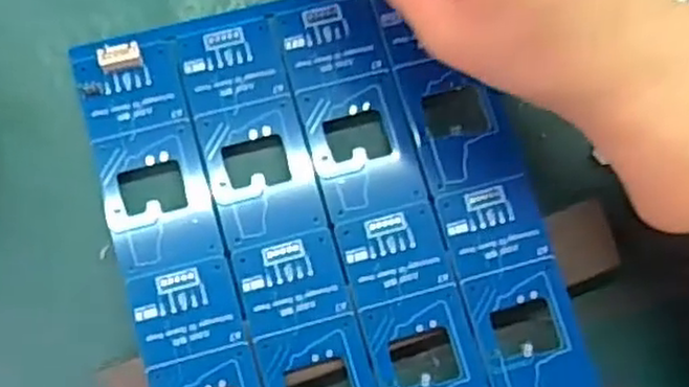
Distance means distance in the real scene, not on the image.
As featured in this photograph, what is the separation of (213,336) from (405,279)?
0.075m

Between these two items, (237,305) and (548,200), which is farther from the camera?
(548,200)

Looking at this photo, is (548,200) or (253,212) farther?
(548,200)

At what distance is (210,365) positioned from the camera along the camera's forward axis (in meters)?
0.269

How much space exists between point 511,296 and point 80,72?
18.6 centimetres

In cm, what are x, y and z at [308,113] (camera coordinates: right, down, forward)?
(-1.4, -3.0, 29.6)

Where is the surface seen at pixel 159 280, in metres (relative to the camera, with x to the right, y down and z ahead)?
(-0.069, 0.033, 0.275)

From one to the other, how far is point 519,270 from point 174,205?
134 millimetres

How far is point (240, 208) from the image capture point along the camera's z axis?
28.5 centimetres

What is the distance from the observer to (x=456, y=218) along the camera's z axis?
0.291m

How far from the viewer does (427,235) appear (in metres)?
0.288

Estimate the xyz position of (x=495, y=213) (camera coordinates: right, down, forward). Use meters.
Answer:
(0.058, 0.009, 0.292)

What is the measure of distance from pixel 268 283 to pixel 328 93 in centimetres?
7.9

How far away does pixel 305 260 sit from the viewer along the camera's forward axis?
0.282 m

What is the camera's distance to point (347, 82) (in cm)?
30.1

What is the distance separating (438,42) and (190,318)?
13.1 centimetres

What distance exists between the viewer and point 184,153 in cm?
28.9

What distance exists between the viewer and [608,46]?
0.236 metres

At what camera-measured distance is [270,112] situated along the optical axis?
0.971 feet
